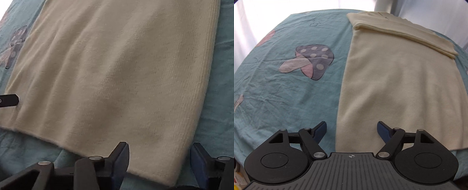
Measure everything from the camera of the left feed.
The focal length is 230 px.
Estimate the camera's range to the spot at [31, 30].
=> The spot at [31, 30] appears at a camera distance of 17.8 in.
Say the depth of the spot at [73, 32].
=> Seen from the camera, the spot at [73, 32] lies at a depth of 12.8 in.
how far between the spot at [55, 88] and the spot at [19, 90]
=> The straight-line distance between the spot at [55, 88] and the spot at [19, 90] is 4.7 in.
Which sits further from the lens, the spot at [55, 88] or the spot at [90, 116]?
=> Of the spot at [90, 116] and the spot at [55, 88], the one farther from the camera is the spot at [55, 88].
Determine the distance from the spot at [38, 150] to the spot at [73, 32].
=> Straight-line distance, the spot at [38, 150] to the spot at [73, 32]: 6.7 in.
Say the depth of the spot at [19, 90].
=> In this image, the depth of the spot at [19, 90] is roughly 14.5 in.
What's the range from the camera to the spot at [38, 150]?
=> Measured from the camera, the spot at [38, 150] is 10.7 in away.
